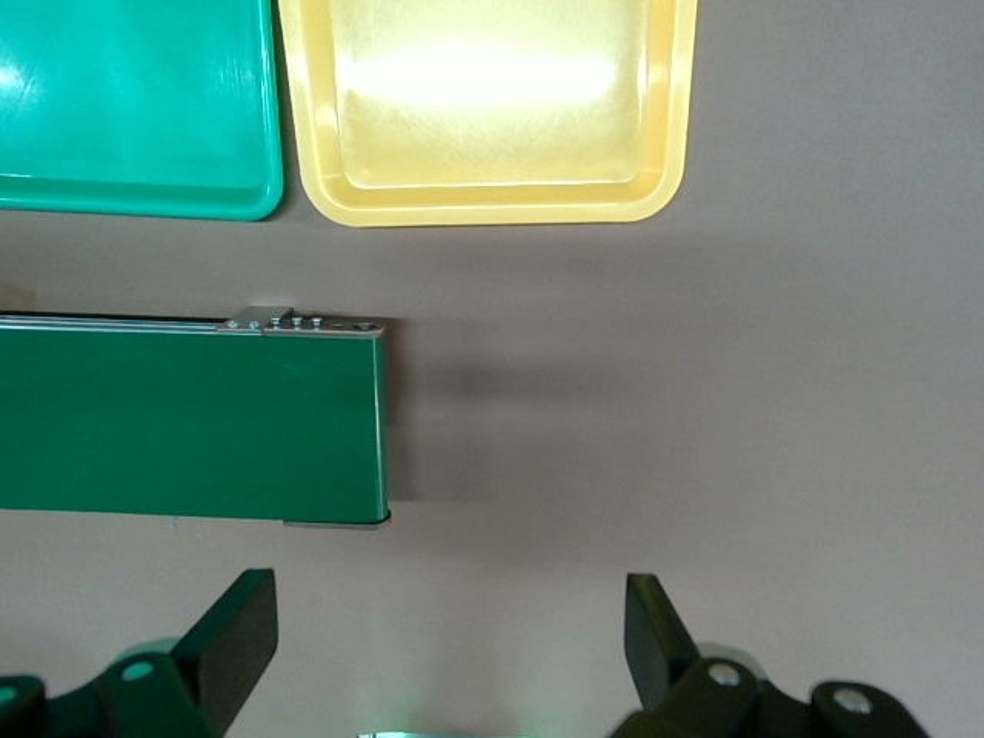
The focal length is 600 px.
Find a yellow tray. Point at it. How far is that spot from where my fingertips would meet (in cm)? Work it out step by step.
Where the fingertips would meet: at (456, 588), depth ≈ 16.4 cm
Yellow tray: at (446, 111), depth ≈ 42.0 cm
Forward = object depth - fingertip depth = 42.0 - 16.4 = 25.6 cm
Right of the fingertips ≈ -2.4 cm
Down from the fingertips ≈ -24.4 cm
Straight-line distance = sqrt(forward^2 + right^2 + down^2) = sqrt(25.6^2 + (-2.4)^2 + (-24.4)^2) = 35.4 cm
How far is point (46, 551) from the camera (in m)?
0.562
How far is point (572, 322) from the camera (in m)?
0.473
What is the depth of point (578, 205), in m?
0.418
